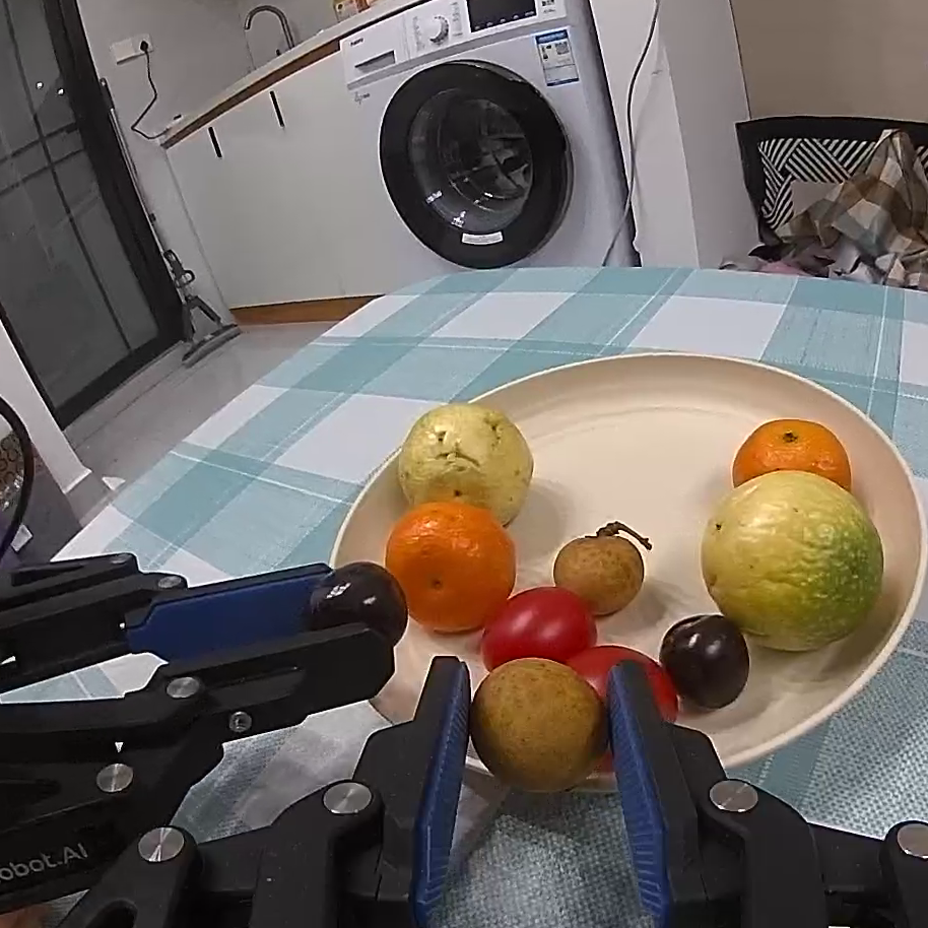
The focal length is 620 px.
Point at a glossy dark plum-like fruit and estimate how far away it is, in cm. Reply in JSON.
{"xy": [701, 653], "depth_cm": 14.8}
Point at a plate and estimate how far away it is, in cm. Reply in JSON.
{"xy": [634, 438], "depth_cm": 25.6}
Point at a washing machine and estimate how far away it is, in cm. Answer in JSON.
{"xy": [481, 89], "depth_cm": 98.3}
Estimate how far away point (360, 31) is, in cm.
101.5
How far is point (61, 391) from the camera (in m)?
1.738
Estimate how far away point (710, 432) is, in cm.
24.7
